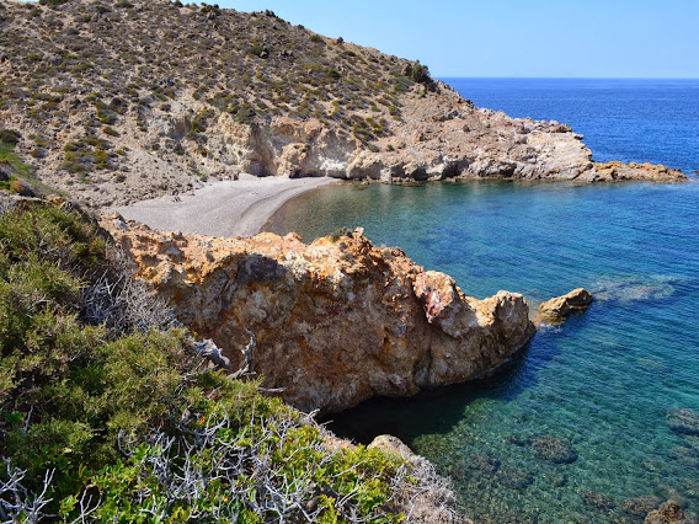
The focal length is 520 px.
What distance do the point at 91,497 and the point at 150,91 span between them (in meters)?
58.2

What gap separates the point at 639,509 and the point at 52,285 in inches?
628

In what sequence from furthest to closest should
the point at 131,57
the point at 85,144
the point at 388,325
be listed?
the point at 131,57, the point at 85,144, the point at 388,325

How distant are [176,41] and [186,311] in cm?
6212

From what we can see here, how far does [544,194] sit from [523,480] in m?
43.1

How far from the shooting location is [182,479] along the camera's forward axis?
22.5ft

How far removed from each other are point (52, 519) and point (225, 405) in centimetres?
269

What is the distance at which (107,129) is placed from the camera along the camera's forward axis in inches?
1974

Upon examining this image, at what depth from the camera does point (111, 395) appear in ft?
26.1

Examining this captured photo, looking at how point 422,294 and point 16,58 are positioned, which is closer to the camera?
point 422,294

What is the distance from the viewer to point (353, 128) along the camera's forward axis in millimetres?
61735

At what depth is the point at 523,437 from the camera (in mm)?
17635

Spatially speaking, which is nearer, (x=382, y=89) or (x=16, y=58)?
(x=16, y=58)

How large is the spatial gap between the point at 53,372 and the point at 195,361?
2755mm

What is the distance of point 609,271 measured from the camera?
3187 cm

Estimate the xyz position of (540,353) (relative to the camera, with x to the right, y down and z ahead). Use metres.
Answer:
(8.67, 4.15, 23.11)

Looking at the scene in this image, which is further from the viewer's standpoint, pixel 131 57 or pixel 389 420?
pixel 131 57

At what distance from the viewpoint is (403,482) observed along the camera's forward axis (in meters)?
8.93

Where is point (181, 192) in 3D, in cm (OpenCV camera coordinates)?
(-1515, -628, 4723)

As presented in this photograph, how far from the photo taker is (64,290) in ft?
31.0

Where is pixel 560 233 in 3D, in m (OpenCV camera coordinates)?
(16.62, -2.28, 40.12)

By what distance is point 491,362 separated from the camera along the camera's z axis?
71.1ft

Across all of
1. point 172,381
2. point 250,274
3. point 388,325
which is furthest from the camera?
point 388,325
